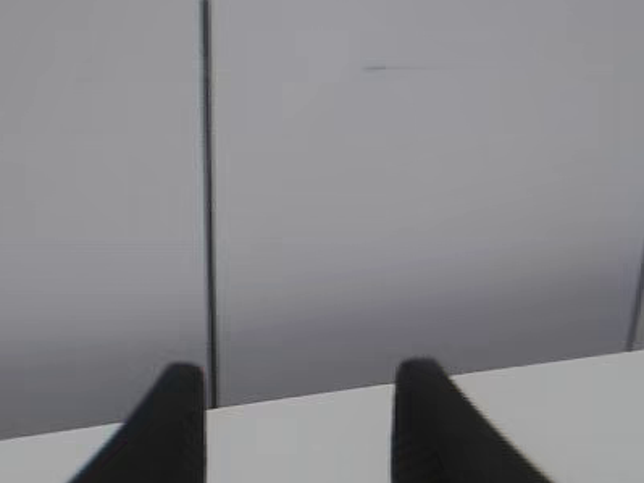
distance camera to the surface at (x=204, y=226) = 56.3 cm
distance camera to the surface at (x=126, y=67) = 50.0 cm
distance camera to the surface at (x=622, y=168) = 63.7 cm
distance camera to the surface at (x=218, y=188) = 55.5 cm
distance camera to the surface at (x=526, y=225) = 63.7 cm
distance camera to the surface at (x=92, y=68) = 49.4 cm
